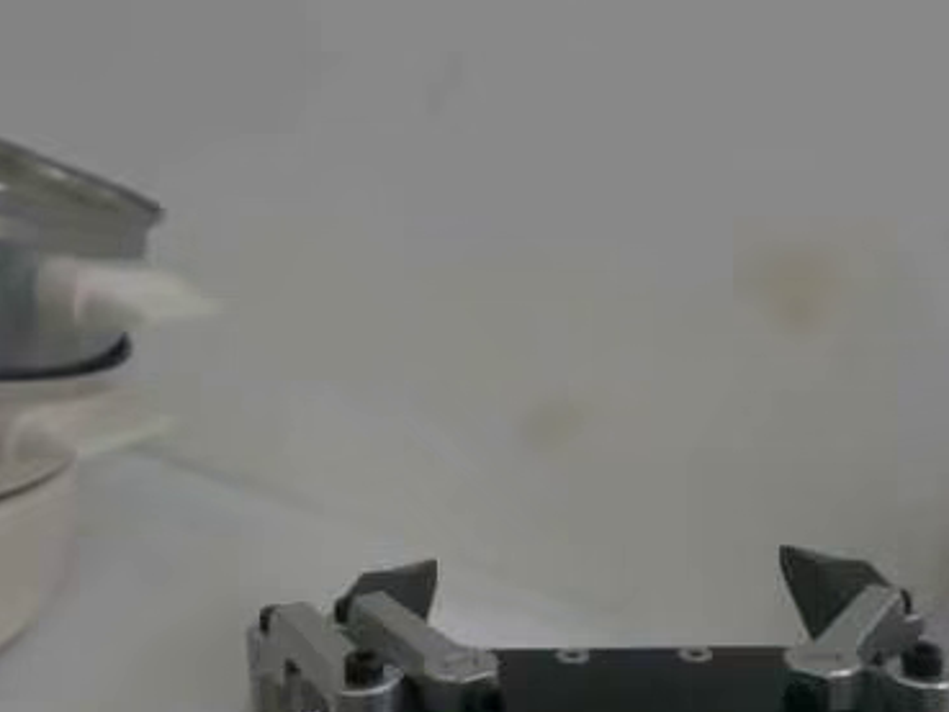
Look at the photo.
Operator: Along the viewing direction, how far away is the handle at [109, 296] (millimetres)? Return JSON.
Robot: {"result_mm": 334}
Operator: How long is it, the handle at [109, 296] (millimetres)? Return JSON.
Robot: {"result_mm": 78}
